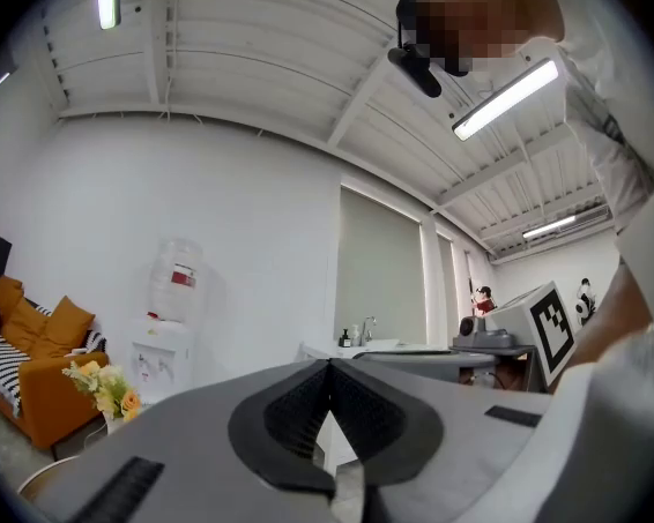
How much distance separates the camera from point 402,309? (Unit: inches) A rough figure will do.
76
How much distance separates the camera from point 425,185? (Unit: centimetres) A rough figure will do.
238
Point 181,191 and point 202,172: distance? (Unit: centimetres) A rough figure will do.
26
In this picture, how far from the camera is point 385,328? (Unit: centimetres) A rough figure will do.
172
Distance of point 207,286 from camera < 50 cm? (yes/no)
No
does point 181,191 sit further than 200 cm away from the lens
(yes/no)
No
